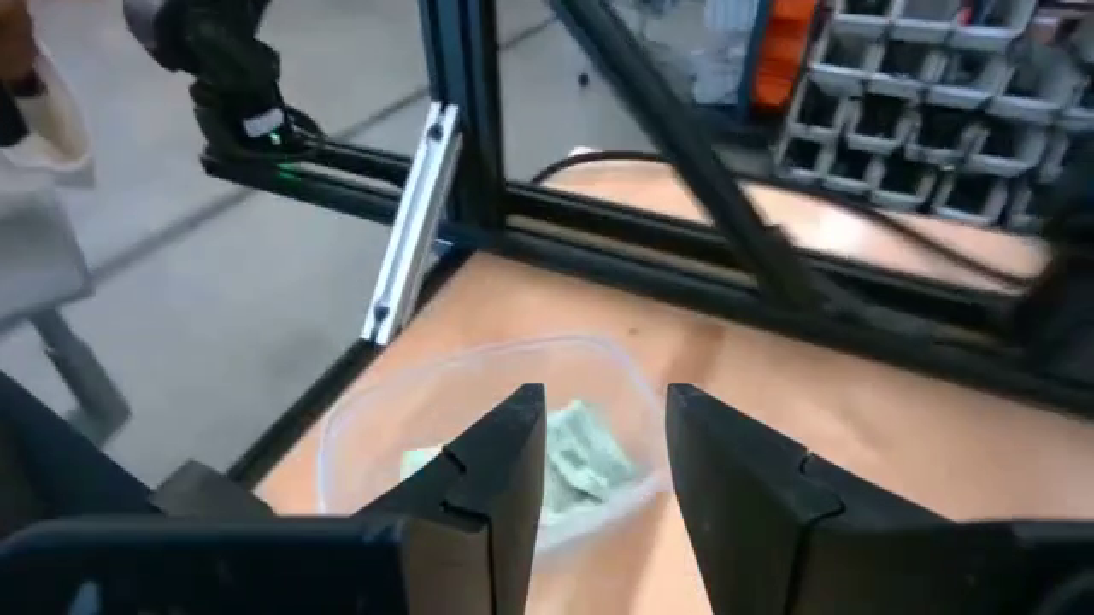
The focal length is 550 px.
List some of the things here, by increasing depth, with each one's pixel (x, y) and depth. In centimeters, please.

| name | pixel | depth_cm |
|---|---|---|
| light green cloth | [583, 463] | 25.5 |
| clear plastic container | [366, 436] | 28.4 |
| gray plastic crate | [1046, 82] | 147.5 |
| gray plastic crate | [959, 86] | 153.2 |
| gray plastic crate | [838, 65] | 164.6 |
| gray plastic crate | [932, 142] | 165.9 |
| gray plastic crate | [976, 199] | 169.5 |
| gray plastic crate | [870, 134] | 172.0 |
| gray plastic crate | [899, 185] | 176.3 |
| gray plastic crate | [812, 113] | 179.5 |
| gray plastic crate | [846, 171] | 181.1 |
| gray plastic crate | [797, 159] | 188.2 |

